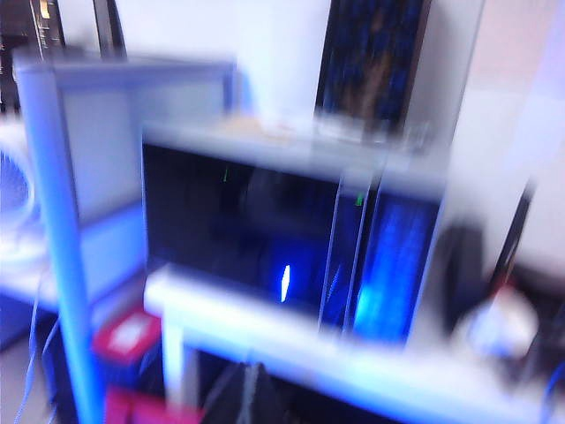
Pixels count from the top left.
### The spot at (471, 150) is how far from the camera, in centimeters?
about 84.6 cm

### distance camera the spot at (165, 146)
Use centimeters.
about 63.0 cm

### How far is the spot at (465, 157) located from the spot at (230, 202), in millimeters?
about 528 mm

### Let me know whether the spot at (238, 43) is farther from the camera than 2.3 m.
no

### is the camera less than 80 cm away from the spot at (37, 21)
no

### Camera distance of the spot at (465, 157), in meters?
about 0.856 m

